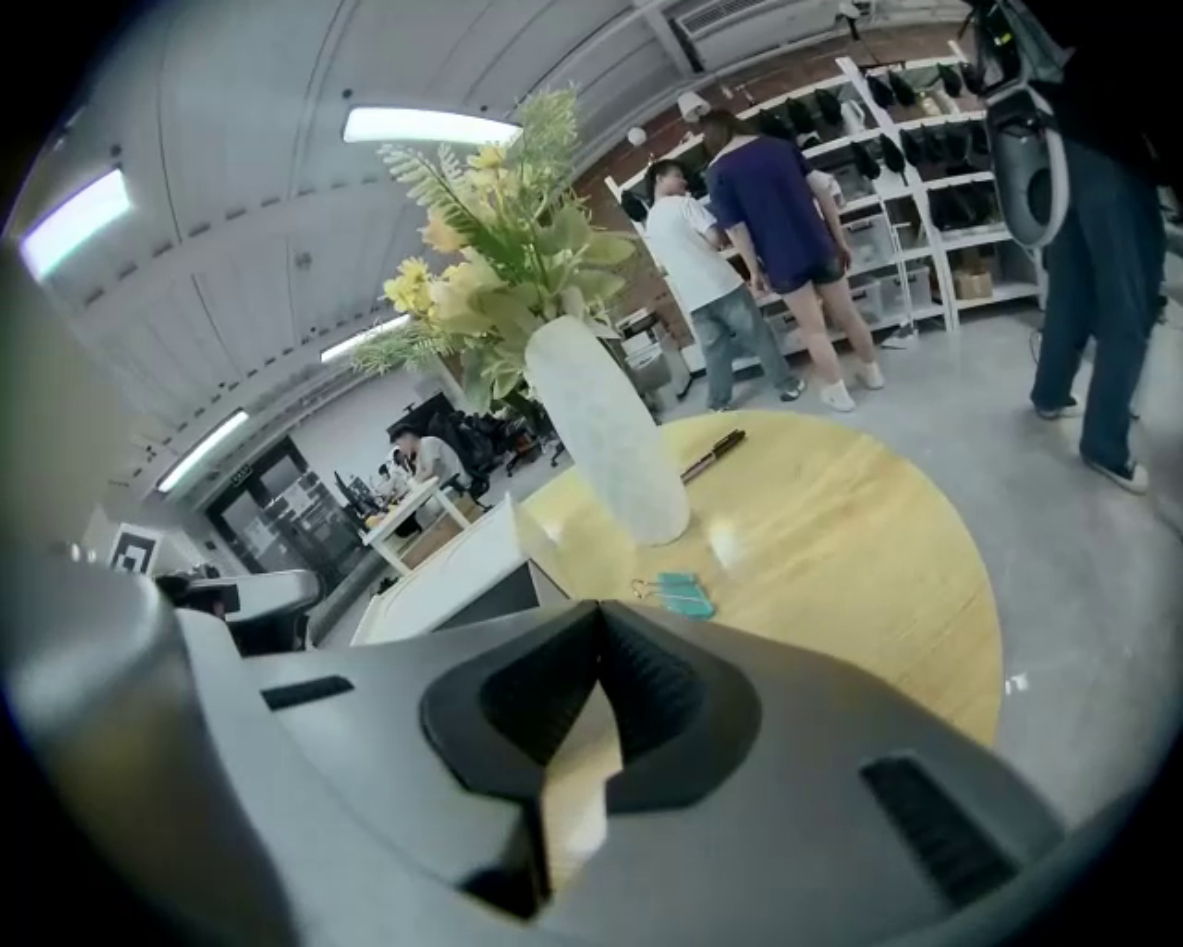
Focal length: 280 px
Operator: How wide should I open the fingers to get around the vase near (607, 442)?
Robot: approx. 0.067 meters
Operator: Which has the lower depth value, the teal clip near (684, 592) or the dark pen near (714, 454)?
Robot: the teal clip
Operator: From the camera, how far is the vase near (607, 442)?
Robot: approx. 0.198 meters
